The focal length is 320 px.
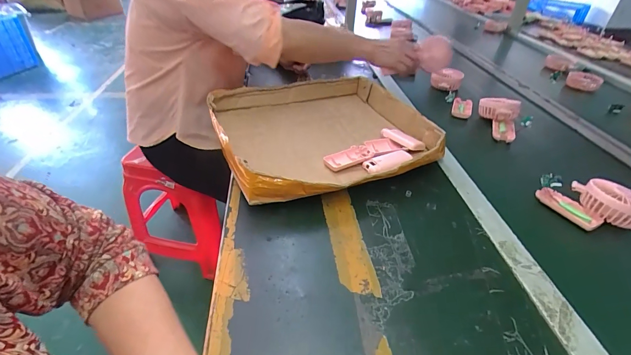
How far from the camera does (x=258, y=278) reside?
41.8 centimetres

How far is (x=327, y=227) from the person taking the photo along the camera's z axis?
19.41 inches

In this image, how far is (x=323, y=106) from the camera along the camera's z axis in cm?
83.8

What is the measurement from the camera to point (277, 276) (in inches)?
16.56

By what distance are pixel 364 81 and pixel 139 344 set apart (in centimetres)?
75.3

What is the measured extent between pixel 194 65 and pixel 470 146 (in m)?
0.750

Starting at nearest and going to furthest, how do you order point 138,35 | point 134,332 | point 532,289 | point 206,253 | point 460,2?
point 134,332 < point 532,289 < point 138,35 < point 206,253 < point 460,2

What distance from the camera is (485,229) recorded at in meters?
0.500

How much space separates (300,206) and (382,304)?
201 mm

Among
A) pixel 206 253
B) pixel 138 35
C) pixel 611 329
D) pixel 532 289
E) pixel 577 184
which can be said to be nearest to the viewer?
pixel 532 289

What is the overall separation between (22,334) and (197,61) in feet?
2.520

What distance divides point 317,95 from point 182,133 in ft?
1.308

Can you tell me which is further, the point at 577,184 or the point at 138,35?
the point at 138,35

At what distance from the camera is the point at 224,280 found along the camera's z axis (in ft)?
1.342

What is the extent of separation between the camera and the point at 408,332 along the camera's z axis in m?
0.368

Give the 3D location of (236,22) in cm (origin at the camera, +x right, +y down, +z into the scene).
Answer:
(-18.1, -35.3, 73.3)

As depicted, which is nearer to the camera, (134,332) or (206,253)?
(134,332)

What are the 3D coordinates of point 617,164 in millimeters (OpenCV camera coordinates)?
(585, -25, 622)

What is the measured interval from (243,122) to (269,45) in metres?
0.174

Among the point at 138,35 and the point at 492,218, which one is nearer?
the point at 492,218

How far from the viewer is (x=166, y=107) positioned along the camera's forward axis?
2.875 feet

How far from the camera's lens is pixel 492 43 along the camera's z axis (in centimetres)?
178.3

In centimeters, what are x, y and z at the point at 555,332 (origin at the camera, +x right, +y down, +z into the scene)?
(28.1, 18.2, 37.6)
